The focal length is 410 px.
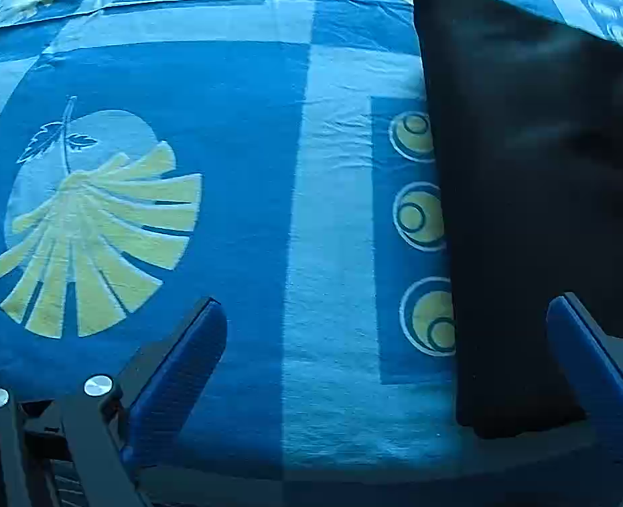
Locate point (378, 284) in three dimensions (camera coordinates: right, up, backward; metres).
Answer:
(0.029, -0.013, -0.178)

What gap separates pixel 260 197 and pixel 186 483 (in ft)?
0.44

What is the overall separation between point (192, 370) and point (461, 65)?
19.9 cm

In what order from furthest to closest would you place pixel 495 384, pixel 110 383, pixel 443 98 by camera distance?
1. pixel 443 98
2. pixel 495 384
3. pixel 110 383

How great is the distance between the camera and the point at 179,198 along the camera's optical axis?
0.20m

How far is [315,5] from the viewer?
26.3 cm

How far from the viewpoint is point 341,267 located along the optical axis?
7.14 inches

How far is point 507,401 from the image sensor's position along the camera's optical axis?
0.13m

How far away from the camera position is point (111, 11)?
0.27 meters

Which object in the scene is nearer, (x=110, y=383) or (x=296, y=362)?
(x=110, y=383)

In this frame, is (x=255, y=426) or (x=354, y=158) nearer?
(x=255, y=426)

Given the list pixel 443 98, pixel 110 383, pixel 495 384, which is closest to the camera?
pixel 110 383

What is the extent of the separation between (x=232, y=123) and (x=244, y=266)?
0.08 m

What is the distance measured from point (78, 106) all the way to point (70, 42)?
8.5 centimetres

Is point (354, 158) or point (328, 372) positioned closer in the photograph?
point (328, 372)

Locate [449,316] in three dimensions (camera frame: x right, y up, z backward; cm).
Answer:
(5.8, -2.8, -17.1)

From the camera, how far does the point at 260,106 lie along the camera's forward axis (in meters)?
0.22

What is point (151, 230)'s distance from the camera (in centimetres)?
18.8

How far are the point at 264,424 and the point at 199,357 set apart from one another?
0.06 m

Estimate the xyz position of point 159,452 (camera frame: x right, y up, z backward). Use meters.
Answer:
(-0.035, -0.044, -0.080)

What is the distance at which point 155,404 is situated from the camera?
8.2 cm

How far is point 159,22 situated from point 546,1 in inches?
13.41

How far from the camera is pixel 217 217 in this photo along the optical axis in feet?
0.63
